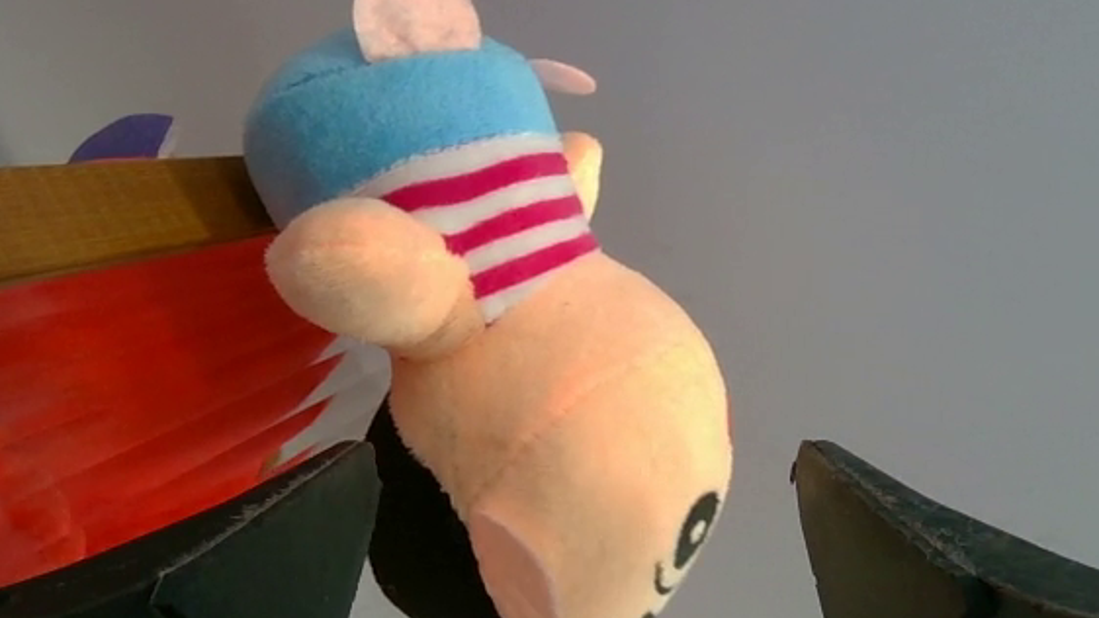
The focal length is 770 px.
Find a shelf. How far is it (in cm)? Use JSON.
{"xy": [102, 218], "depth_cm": 15.2}
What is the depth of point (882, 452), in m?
0.378
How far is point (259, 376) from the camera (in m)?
0.225
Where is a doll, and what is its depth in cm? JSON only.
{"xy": [513, 384], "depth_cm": 16.3}
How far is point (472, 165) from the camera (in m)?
0.165
